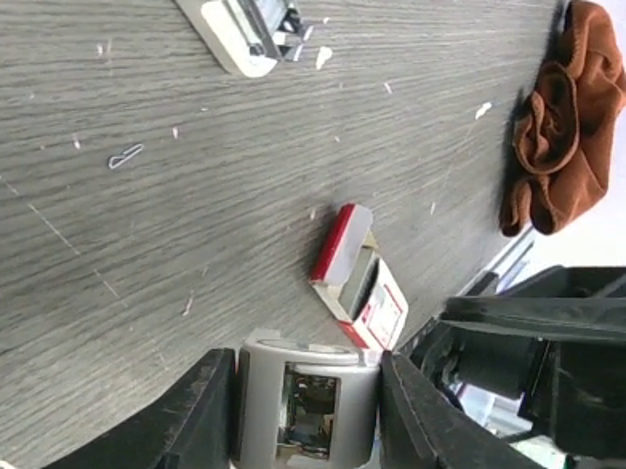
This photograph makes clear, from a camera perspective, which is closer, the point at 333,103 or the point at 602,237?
the point at 333,103

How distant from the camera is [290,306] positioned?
267mm

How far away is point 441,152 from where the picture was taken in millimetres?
388

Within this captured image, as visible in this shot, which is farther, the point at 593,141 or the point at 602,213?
the point at 602,213

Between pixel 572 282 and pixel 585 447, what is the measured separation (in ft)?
0.173

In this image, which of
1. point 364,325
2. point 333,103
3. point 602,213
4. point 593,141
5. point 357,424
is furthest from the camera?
point 602,213

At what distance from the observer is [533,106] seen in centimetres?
51.7

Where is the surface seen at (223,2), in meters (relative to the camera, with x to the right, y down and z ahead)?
(-0.023, -0.059, 0.166)

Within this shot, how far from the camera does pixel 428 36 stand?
1.067ft

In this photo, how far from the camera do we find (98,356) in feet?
0.570

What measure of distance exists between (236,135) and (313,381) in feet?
0.345

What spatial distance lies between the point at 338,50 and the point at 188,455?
19.5 centimetres

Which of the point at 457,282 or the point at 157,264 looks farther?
the point at 457,282

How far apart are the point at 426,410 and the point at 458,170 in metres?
0.348

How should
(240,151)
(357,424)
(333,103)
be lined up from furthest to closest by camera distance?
(333,103), (240,151), (357,424)

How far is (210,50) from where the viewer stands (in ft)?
0.605

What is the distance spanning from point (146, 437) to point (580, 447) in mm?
158

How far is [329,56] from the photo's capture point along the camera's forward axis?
0.245 meters

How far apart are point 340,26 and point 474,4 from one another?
0.528ft

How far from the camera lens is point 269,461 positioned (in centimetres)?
12.2

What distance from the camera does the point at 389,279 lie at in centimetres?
33.5

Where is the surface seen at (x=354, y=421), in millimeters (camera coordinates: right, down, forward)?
(9, 38, 126)

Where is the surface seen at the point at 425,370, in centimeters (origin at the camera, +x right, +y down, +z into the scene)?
(8.3, 10.1, 46.0)
